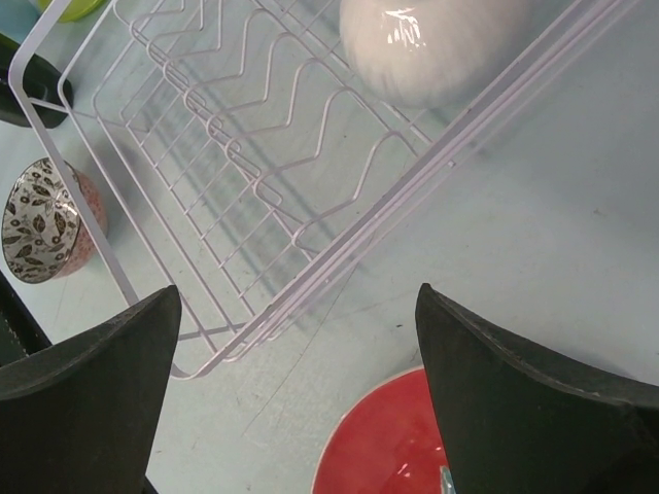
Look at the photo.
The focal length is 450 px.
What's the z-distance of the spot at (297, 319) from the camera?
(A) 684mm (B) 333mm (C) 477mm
(B) 333mm

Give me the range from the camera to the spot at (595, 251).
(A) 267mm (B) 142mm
(A) 267mm

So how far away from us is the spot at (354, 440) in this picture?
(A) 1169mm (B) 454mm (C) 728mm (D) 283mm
(D) 283mm

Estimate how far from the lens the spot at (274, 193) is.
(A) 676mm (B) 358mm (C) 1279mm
(B) 358mm

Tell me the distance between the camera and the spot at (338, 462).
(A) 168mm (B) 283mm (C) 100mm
(B) 283mm

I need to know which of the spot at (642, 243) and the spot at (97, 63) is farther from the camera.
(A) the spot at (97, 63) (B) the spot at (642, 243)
(A) the spot at (97, 63)

